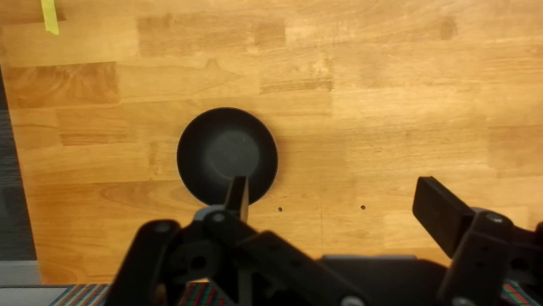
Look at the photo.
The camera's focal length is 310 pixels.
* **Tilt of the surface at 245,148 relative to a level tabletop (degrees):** 0°
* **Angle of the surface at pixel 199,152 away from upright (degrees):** 43°
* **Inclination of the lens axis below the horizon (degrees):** 80°
